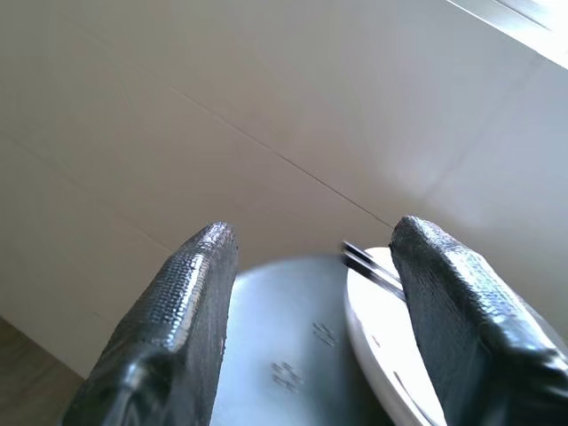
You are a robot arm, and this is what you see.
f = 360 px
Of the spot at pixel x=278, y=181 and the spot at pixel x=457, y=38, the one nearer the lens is the spot at pixel x=457, y=38.
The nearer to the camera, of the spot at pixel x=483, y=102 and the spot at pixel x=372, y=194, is the spot at pixel x=483, y=102.
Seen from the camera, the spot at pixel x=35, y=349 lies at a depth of 82.7 cm.
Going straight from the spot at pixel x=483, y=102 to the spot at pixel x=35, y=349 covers 101.2 cm.
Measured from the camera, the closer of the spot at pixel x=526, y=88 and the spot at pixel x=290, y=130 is the spot at pixel x=526, y=88.
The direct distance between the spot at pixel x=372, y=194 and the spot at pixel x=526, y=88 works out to 20.7 cm.
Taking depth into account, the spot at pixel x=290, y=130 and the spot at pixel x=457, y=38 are 22.1 cm apart.
